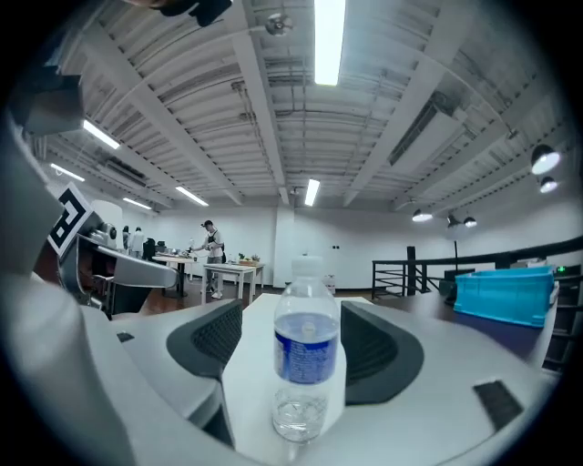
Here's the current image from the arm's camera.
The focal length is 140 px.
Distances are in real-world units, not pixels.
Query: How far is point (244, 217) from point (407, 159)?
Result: 13.7 ft
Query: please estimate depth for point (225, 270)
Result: 6.4 ft
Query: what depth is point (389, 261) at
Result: 6.9 ft
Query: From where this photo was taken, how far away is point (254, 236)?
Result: 13.1 ft
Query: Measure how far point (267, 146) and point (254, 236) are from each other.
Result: 8.8 ft
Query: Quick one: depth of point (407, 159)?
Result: 5.6 ft
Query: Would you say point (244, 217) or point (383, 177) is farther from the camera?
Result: point (244, 217)
